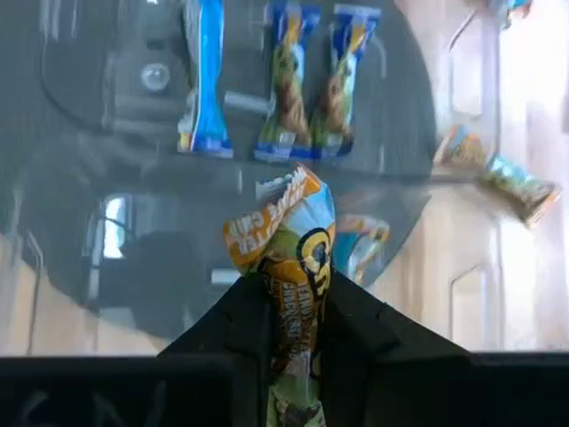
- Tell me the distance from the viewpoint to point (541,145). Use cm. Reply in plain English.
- It's roughly 39.9 centimetres from the lens.
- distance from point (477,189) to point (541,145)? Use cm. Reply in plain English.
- Somewhere around 9.5 centimetres.
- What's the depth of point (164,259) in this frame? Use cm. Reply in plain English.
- Point (164,259) sits about 27.1 centimetres away.
